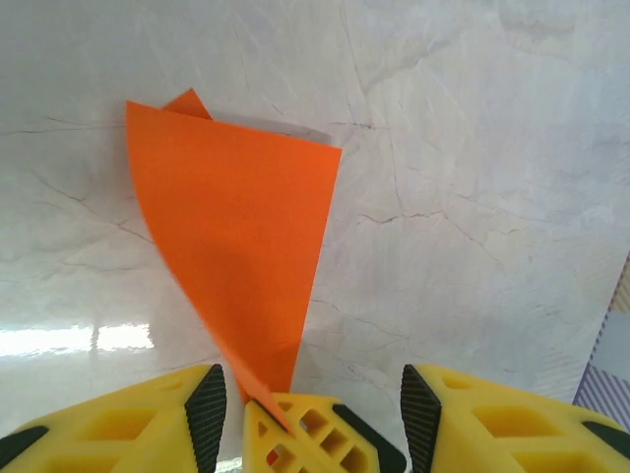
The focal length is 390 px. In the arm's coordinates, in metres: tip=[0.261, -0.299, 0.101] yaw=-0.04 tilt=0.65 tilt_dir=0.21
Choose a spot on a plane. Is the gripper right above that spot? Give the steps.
Plane: at (231, 227)
Going straight down, the gripper lands at: (188, 276)
Offset right in the picture: about 0.019 m
Offset up in the picture: about 0.018 m
Picture right, in the arm's axes = (cos(yaw), sin(yaw)) = (cos(-0.04), sin(-0.04)) = (0.999, -0.040)
Picture up, in the arm's axes = (-sin(yaw), cos(yaw)) = (0.040, 0.999)
Move = offset right * picture right + offset up * picture up = 0.019 * (0.999, -0.040) + 0.018 * (0.040, 0.999) = (0.020, 0.017) m
Goal = tip + move = (0.261, -0.299) + (0.020, 0.017) = (0.281, -0.282) m
Distance to move = sqrt(0.020^2 + 0.017^2) = 0.026 m
Lined up (within 0.02 m)? 0.026 >= 0.02, so no
